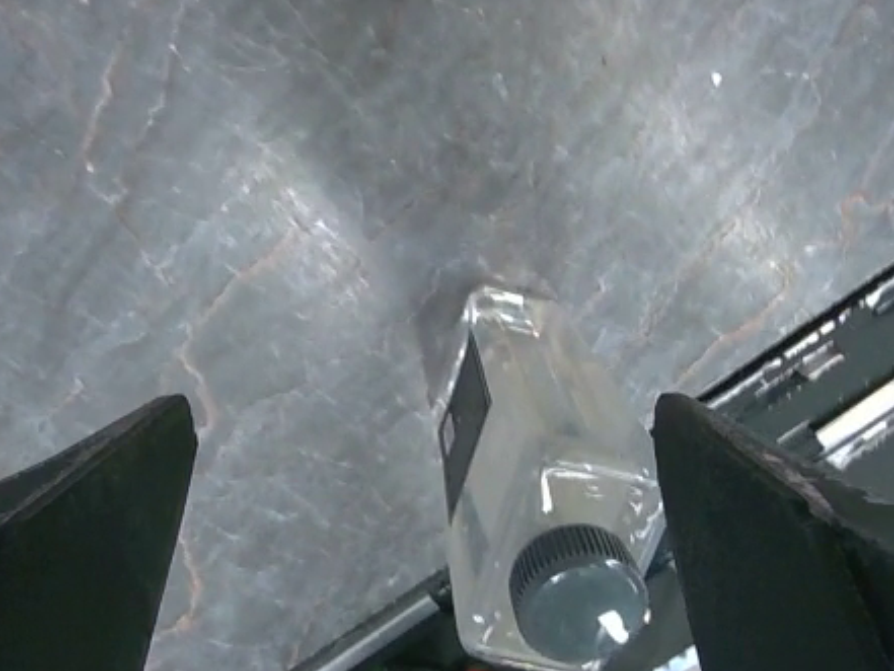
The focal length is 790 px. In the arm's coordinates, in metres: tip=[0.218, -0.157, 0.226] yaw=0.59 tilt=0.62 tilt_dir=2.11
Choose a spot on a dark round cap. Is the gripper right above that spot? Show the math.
Dark round cap: at (578, 599)
Spot straight below the gripper: (405, 218)
Gap right in the image ≈ 0.041 m
Gap up in the image ≈ -0.070 m
Image right, in the arm's axes = (cos(yaw), sin(yaw)) = (cos(0.59), sin(0.59)) = (0.831, 0.556)
Image up, in the arm's axes = (-sin(yaw), cos(yaw)) = (-0.556, 0.831)
Move = gap right × image right + gap up × image up = 0.041 × (0.831, 0.556) + (-0.070) × (-0.556, 0.831) = (0.073, -0.035) m
Goal = tip + move = (0.218, -0.157) + (0.073, -0.035) = (0.291, -0.192) m
Length of the move = √(0.073² + (-0.035)²) = 0.081 m
Lined up (within 0.02 m)? 0.081 ≥ 0.02, so no
